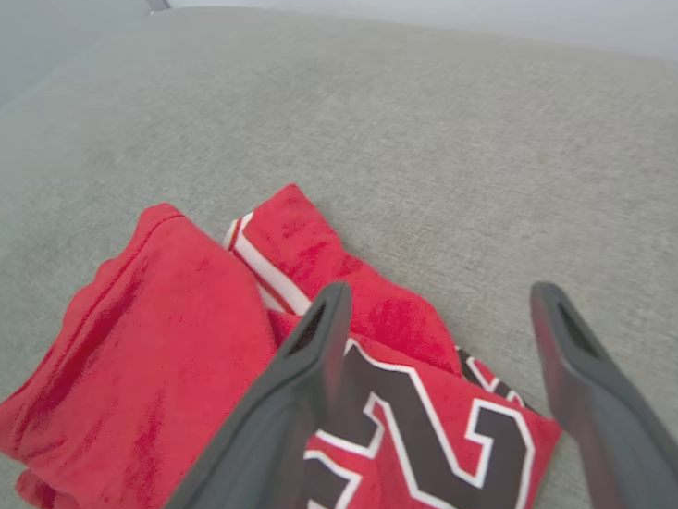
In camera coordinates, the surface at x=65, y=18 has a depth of 34.7 inches.
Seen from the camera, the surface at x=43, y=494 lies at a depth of 9.0 inches.
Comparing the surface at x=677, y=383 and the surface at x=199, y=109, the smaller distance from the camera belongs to the surface at x=677, y=383.
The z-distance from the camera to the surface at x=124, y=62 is 20.6 inches.
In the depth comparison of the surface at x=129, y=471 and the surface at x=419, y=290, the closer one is the surface at x=129, y=471.
